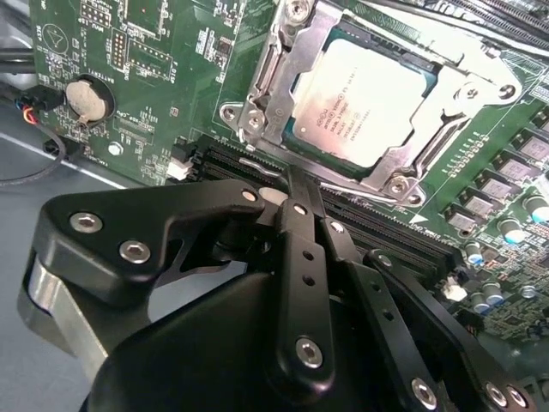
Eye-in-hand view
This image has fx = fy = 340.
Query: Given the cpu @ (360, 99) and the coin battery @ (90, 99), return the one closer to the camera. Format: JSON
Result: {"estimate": "cpu"}
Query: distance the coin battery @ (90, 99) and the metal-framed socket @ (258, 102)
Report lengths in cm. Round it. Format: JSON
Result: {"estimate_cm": 8}
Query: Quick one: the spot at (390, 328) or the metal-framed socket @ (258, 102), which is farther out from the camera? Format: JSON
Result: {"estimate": "metal-framed socket @ (258, 102)"}
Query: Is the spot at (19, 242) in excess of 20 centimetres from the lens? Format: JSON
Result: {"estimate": false}
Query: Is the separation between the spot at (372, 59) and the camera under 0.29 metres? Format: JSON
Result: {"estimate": true}
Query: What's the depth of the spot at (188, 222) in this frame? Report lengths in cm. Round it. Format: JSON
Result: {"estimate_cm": 9}
